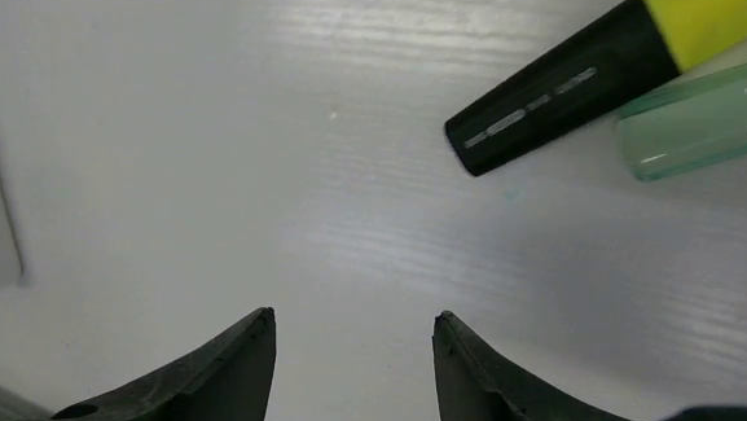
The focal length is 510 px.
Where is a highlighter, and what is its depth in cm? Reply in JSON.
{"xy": [716, 1], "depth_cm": 13.4}
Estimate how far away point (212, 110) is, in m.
0.23
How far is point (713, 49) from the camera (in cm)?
14.1
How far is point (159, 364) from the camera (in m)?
0.33
